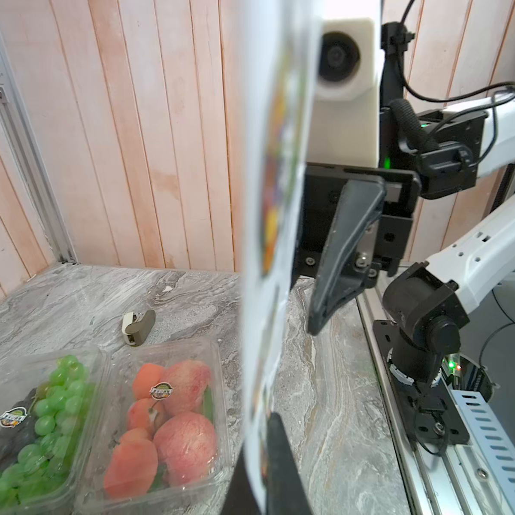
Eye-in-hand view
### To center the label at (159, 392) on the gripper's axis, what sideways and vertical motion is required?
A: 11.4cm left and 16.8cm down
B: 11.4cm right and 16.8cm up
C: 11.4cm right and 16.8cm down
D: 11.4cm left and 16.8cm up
A

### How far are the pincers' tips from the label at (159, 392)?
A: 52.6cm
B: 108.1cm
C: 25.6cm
C

